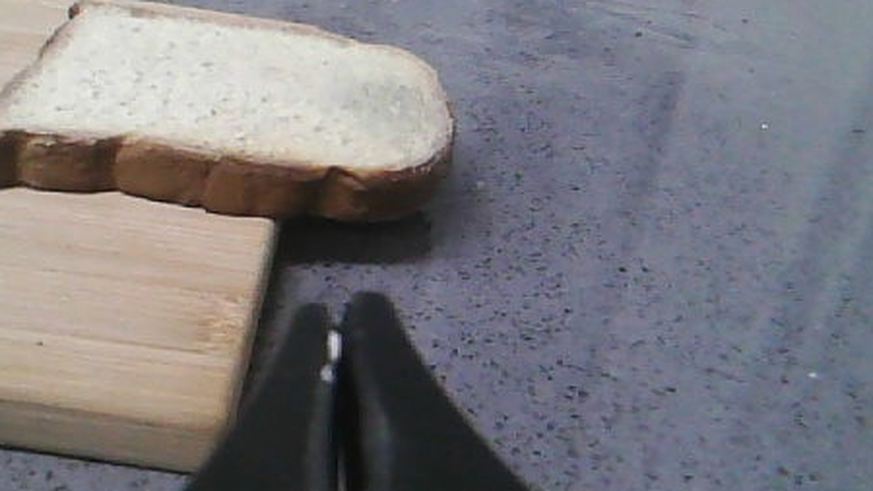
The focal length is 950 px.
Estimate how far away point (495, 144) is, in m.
0.368
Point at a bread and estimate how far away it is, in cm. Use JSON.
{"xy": [224, 113], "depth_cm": 29.1}
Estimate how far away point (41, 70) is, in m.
0.301
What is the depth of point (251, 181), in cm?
26.6
